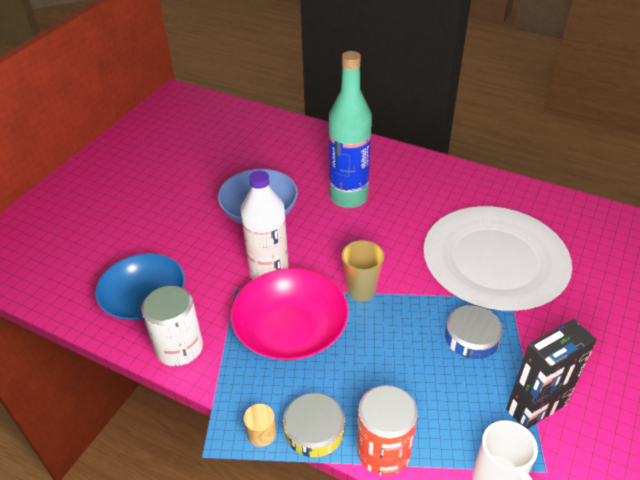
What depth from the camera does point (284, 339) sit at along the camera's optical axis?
1.02 meters

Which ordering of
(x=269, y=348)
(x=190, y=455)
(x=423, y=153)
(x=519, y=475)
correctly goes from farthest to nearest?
(x=190, y=455) → (x=423, y=153) → (x=269, y=348) → (x=519, y=475)

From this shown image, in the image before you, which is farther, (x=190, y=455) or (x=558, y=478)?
(x=190, y=455)

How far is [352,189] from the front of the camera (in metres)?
1.22

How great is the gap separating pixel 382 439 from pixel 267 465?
1028 millimetres

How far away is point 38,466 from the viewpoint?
1.74 metres

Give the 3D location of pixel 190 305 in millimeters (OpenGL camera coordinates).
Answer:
(-188, -95, -938)

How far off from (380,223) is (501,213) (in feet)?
0.74

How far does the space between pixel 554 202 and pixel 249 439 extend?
0.74 metres

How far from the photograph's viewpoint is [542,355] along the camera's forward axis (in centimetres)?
80.5

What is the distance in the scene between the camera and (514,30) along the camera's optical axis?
3459 millimetres

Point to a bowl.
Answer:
(289, 313)

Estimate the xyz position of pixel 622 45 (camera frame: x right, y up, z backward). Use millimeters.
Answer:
(1203, 773, -2565)

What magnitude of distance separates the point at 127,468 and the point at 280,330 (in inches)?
37.59

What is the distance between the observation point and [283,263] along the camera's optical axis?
108.9cm

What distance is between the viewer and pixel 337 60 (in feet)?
7.70

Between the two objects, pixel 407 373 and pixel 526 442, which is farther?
pixel 407 373

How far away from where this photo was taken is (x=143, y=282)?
1.11m

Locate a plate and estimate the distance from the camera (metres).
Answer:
(497,258), 1.137 metres
